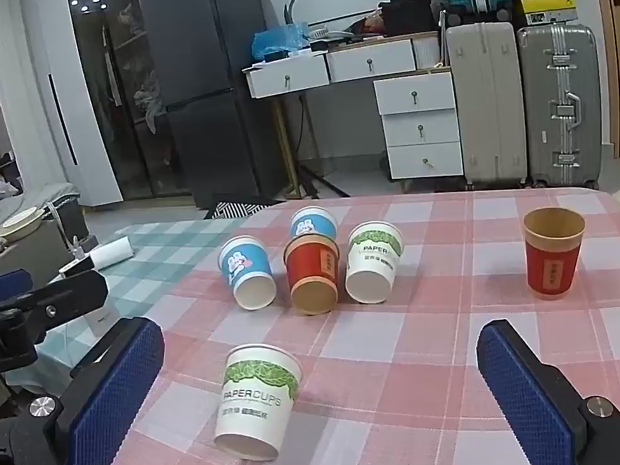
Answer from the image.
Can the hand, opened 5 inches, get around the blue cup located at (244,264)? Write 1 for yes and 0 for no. 1
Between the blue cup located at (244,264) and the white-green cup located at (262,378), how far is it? 8.7 inches.
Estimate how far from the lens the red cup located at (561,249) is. 13.6 inches.
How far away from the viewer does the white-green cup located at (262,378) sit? 11.7 inches.
